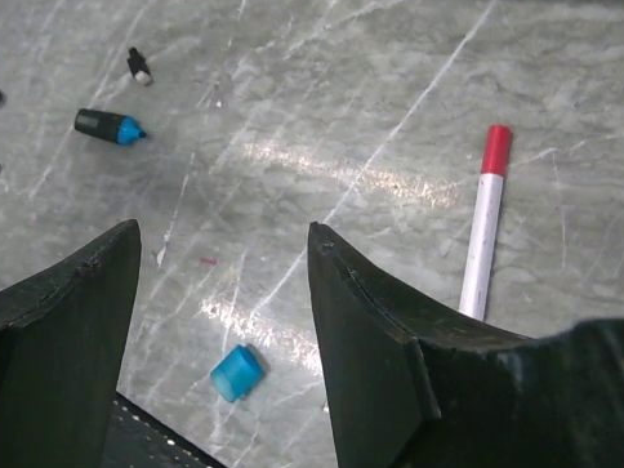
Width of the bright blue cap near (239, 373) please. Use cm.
3.5
